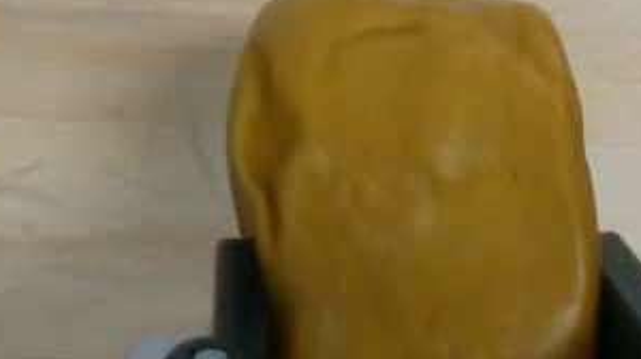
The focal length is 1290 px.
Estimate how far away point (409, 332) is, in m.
0.166
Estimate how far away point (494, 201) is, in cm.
17.4
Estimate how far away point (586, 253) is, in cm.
17.3
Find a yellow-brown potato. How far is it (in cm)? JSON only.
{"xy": [411, 172], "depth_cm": 17.5}
